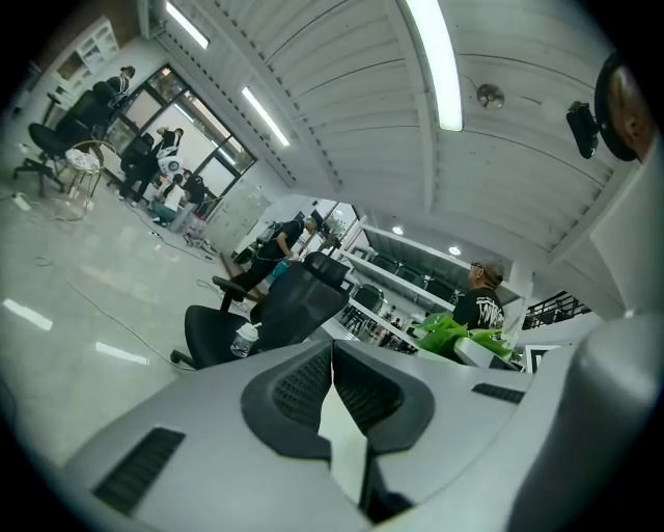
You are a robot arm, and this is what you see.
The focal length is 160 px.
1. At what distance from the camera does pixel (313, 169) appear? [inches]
Its depth is about 132.4 in.
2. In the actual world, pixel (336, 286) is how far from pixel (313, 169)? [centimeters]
333.6 cm
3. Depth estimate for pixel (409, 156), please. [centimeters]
Somewhere near 175.6 cm.
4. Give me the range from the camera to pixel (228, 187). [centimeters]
Somewhere near 354.0 cm.
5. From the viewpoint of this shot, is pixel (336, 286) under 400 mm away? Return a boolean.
false
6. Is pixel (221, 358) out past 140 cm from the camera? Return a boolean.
false
